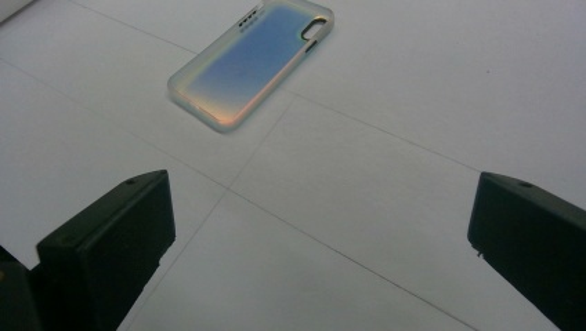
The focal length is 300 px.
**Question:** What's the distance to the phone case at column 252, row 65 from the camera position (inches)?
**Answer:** 10.1 in

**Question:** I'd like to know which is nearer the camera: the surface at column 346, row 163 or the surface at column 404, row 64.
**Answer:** The surface at column 346, row 163

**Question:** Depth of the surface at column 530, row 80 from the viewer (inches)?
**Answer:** 8.9 in

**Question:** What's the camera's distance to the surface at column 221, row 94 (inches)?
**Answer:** 9.6 in

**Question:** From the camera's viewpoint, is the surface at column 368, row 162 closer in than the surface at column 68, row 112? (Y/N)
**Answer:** Y

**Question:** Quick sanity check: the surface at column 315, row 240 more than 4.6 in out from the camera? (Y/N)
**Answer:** Y

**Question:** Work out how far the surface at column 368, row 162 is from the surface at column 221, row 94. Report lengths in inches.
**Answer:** 5.1 in

